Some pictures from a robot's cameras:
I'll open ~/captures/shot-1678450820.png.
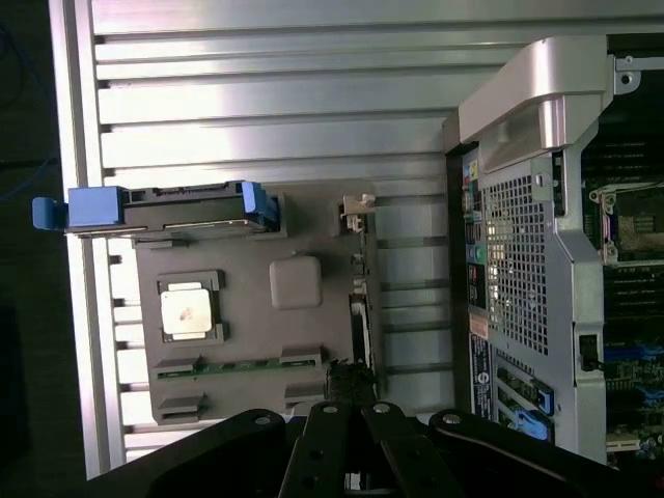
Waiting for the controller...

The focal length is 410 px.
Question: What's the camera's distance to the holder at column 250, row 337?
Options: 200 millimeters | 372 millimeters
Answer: 372 millimeters

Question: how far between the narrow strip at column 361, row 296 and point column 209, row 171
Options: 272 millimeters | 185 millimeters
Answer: 185 millimeters

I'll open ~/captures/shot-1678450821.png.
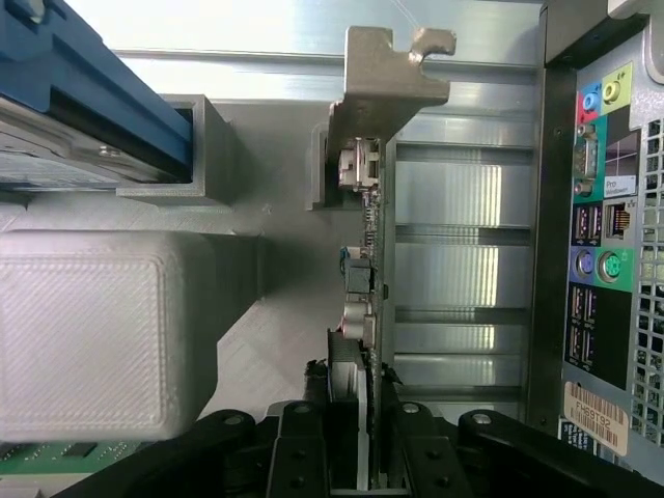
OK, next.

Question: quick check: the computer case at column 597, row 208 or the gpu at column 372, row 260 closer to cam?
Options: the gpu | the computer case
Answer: the gpu

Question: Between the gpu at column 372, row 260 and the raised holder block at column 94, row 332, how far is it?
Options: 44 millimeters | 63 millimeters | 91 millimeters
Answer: 91 millimeters

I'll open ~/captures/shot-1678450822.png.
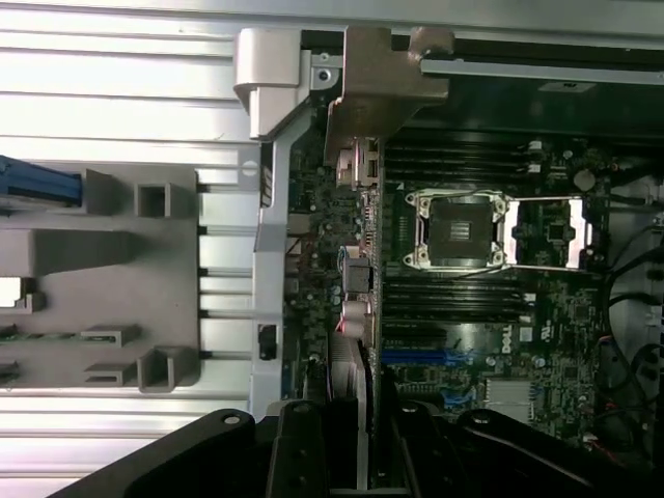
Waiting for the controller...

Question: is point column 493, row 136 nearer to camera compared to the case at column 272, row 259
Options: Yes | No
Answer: No

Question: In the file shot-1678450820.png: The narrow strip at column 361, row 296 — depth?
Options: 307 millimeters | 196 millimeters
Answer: 307 millimeters

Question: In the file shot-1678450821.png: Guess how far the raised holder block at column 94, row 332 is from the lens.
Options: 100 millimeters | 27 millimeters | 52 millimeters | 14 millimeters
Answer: 52 millimeters

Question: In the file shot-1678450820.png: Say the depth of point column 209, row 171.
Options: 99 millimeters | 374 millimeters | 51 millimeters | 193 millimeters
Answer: 374 millimeters

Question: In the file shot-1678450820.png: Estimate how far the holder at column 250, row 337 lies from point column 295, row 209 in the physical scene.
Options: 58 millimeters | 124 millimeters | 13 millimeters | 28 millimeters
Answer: 124 millimeters

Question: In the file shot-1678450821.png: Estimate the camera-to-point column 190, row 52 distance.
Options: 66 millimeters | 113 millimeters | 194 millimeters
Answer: 194 millimeters

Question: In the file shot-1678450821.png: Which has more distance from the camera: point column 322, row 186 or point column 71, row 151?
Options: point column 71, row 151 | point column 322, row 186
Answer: point column 322, row 186

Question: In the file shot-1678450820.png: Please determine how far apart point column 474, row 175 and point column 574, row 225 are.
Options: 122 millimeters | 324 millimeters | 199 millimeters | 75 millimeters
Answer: 122 millimeters

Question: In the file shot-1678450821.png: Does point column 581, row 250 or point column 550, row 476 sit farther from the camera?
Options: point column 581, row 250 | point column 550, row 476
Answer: point column 581, row 250

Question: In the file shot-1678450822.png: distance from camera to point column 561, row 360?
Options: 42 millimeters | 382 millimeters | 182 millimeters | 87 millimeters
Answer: 382 millimeters

